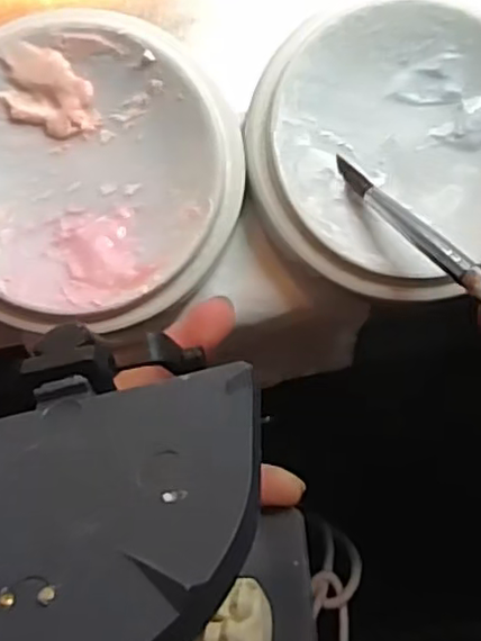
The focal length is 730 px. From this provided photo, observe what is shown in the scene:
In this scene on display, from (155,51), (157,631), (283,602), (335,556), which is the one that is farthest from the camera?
(335,556)

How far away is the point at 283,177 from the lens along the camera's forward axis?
199 millimetres

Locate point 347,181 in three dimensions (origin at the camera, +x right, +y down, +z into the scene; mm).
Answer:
(31, -40, 207)

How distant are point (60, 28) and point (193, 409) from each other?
128 millimetres

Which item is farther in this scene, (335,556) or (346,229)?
(335,556)

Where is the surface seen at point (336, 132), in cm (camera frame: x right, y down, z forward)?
(2.8, -5.5, 21.0)

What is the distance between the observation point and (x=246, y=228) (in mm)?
218

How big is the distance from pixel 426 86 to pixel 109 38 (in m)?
0.093

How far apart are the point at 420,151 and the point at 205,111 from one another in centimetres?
6.5

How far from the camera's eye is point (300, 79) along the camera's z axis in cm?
20.3

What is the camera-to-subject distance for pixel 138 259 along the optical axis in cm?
20.1

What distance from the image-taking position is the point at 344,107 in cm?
21.1

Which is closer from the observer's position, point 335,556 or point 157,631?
point 157,631

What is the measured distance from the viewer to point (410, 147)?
21.4cm

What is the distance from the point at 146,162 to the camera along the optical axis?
0.206 m

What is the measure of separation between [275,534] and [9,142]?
13.0 cm

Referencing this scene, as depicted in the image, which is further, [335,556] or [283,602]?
[335,556]

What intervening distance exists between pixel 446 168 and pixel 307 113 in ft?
0.146

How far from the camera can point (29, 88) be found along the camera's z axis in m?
0.203

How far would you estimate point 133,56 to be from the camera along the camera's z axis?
0.660ft

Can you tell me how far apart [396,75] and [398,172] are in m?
0.029

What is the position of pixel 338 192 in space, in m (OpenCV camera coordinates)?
(0.028, -0.037, 0.206)

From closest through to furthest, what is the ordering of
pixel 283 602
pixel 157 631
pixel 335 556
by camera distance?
1. pixel 157 631
2. pixel 283 602
3. pixel 335 556
